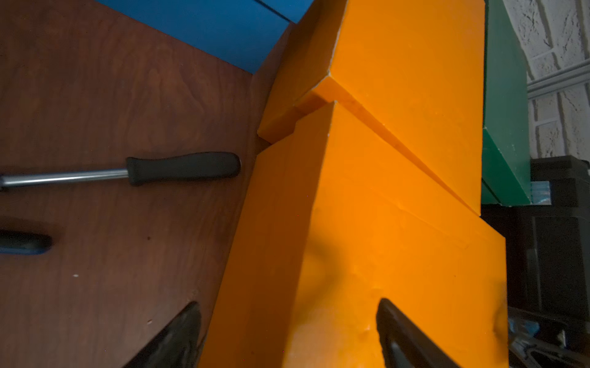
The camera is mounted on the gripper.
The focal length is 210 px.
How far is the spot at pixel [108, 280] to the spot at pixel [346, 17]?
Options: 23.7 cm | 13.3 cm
23.7 cm
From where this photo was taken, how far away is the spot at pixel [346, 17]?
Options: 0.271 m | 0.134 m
0.134 m
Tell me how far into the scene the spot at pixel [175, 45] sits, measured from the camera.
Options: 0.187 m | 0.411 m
0.187 m
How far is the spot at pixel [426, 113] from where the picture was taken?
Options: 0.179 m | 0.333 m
0.179 m
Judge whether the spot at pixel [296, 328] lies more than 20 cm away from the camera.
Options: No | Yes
No
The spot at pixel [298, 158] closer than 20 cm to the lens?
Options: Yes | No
Yes
